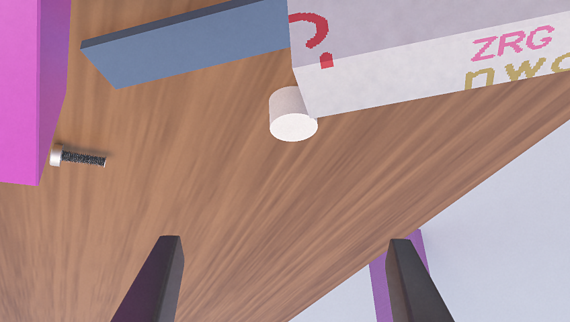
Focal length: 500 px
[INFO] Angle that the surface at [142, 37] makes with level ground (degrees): 0
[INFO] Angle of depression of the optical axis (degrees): 32
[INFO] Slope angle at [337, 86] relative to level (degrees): 0
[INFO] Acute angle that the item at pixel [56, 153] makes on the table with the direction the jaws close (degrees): 21
